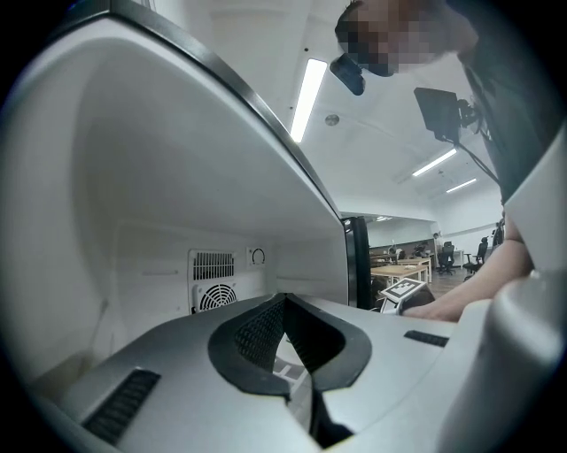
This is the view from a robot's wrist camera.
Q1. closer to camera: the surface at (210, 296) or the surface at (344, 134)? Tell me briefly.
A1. It's the surface at (210, 296).

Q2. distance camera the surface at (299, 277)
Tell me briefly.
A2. Somewhere near 330 millimetres.

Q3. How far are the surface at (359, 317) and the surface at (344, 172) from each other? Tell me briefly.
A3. Roughly 3669 millimetres.

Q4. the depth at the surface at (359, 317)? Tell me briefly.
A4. The camera is 65 millimetres from the surface at (359, 317).

